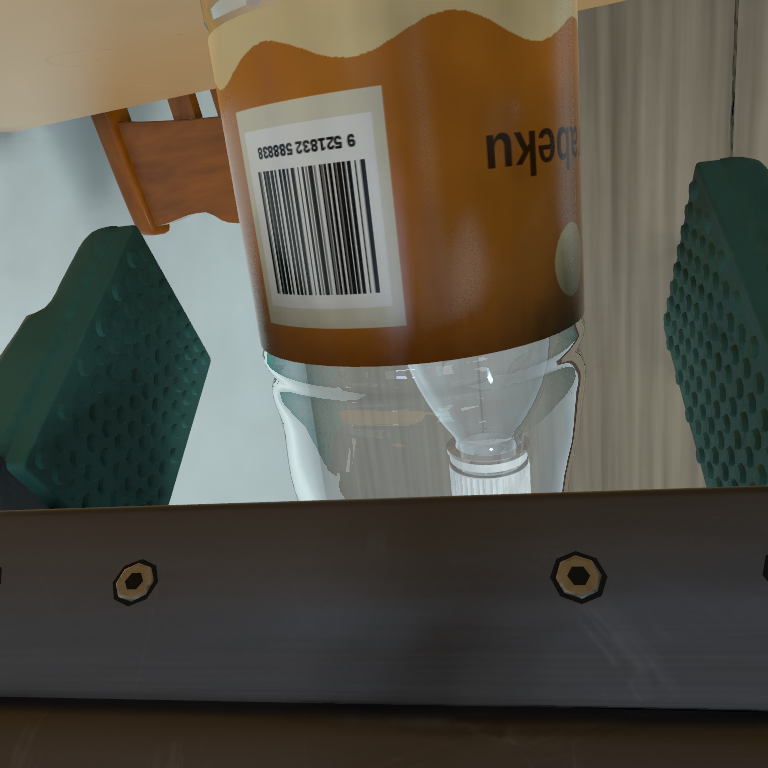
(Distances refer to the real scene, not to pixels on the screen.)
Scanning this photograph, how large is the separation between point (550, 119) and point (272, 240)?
0.046 m

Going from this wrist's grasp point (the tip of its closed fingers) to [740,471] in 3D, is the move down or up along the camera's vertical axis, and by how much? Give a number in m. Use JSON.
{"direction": "down", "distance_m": 0.032}

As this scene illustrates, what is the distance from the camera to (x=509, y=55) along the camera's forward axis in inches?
3.73

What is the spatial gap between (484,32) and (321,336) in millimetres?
49

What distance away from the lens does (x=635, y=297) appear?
1018mm

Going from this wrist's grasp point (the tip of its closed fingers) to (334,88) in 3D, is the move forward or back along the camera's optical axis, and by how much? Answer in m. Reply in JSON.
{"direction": "back", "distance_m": 0.036}

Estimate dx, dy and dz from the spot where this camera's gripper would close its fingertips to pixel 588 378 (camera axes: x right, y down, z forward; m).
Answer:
(0.323, 0.012, 0.964)

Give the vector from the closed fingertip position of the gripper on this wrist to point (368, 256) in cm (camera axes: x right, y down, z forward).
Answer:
(-0.8, 0.2, -2.9)

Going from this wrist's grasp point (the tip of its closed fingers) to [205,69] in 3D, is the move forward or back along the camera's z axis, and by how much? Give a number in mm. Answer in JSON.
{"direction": "forward", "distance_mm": 421}

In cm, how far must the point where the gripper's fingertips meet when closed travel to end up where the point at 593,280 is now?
97.3

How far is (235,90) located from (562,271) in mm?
58

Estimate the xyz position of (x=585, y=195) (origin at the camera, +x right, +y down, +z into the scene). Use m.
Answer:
(0.297, -0.278, 1.006)

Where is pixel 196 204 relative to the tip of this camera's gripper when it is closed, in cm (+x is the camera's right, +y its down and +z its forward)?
(-23.2, -19.7, 69.7)

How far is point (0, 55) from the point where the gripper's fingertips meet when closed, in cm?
41.1

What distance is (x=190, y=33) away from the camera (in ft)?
1.362

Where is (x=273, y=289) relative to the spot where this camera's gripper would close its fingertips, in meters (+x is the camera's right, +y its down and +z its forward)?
(-0.023, 0.005, -0.018)

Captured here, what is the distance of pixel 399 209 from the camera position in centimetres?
9.7

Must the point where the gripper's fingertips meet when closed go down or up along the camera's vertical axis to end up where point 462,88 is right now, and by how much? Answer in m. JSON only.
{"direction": "up", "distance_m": 0.020}

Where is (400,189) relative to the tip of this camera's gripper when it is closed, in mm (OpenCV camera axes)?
(-3, -7, -33)

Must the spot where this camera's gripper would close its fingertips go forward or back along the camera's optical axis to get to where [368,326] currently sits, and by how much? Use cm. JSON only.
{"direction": "back", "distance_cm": 2.6}
